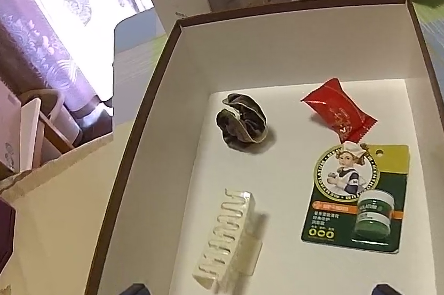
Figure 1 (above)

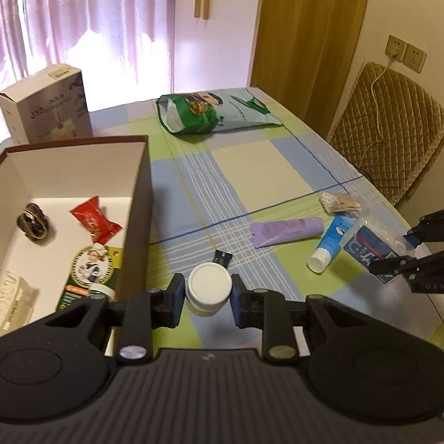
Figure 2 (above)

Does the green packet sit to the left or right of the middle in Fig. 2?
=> left
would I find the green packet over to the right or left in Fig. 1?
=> right
